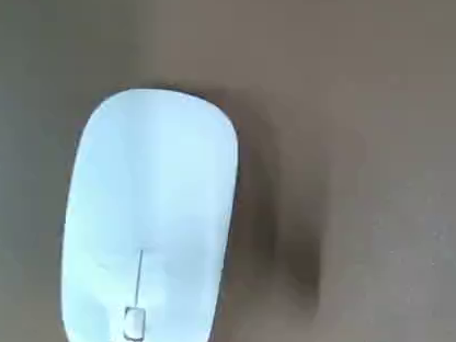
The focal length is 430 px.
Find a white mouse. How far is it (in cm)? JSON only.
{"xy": [149, 231], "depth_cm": 15.1}
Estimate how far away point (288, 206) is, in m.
0.17
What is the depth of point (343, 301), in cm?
17.5
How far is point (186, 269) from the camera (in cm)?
15.3
